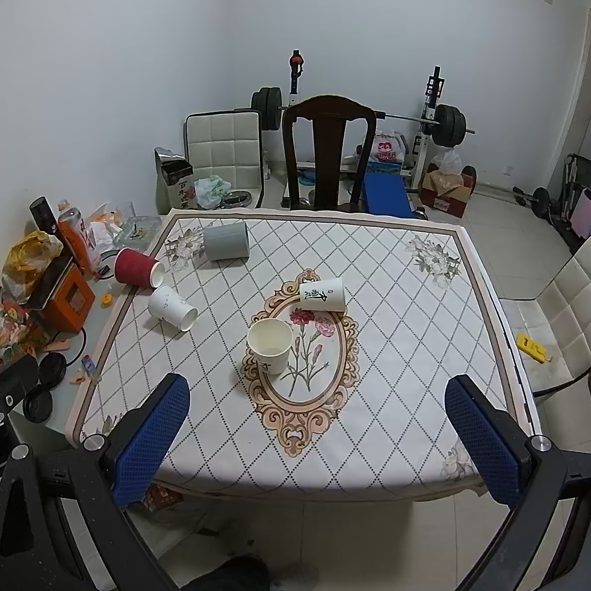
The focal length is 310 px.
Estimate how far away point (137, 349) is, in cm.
55.0
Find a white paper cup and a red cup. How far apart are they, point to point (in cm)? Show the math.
White paper cup: at (317, 295), depth ≈ 59.9 cm
Red cup: at (134, 268), depth ≈ 61.5 cm
Difference in the image plane ≈ 42.2 cm
Depth difference = 61.5 - 59.9 = 1.6 cm
Straight-line distance = sqrt(difference in the image plane^2 + depth difference^2) = sqrt(42.2^2 + 1.6^2) = 42.2 cm
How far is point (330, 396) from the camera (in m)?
0.514
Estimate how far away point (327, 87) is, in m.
1.985
